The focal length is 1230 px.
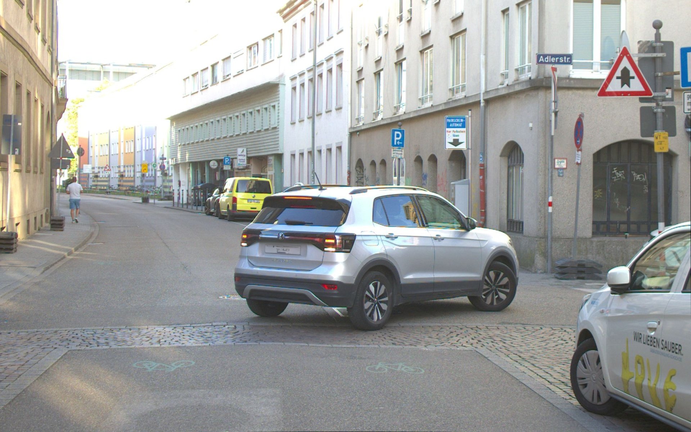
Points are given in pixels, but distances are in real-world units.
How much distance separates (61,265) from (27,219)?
24.3 ft

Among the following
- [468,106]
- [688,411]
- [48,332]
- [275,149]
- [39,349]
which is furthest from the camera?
[275,149]

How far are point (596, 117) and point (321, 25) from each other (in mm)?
32716

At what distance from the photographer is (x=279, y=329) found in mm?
13455

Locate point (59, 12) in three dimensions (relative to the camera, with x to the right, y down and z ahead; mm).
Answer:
(-9478, -6625, 41259)

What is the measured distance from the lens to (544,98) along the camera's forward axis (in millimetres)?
23791

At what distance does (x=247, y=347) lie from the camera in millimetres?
11973

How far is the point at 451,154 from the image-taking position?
3122cm

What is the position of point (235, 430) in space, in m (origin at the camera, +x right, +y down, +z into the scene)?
(-0.68, 1.37, 7.78)

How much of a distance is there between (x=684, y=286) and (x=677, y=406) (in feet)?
2.43

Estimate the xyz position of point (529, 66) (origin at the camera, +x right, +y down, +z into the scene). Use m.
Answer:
(3.74, -2.89, 24.79)

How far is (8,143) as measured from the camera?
27308mm

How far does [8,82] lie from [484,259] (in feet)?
51.7

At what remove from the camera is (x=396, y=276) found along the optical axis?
13.6 meters

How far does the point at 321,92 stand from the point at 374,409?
150 feet

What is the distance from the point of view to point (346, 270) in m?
13.2

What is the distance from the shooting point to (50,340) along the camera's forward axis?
41.9 ft

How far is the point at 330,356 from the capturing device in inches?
448

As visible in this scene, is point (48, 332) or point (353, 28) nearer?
point (48, 332)

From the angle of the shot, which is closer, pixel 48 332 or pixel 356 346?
pixel 356 346

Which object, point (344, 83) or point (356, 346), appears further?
point (344, 83)

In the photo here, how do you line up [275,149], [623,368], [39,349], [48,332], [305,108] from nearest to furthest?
1. [623,368]
2. [39,349]
3. [48,332]
4. [305,108]
5. [275,149]

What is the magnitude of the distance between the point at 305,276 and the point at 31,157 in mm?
20176
